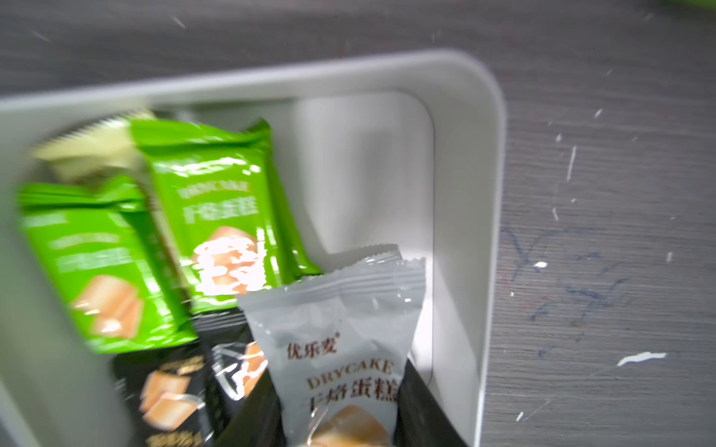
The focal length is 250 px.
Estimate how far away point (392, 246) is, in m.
0.143
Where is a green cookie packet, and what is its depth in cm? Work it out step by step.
Location: (93, 238)
Opposite edges: (72, 186), (138, 350)
Size in the image = √((138 − 72)² + (350 − 186)²) = 177 px
Physical size ≈ 7.1 cm
Depth = focal length × physical size / size in the image = 250 × 7.1 / 177 = 10.0 cm
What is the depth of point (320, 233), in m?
0.139
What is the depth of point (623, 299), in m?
0.159
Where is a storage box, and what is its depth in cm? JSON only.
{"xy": [389, 127], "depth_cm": 12.6}
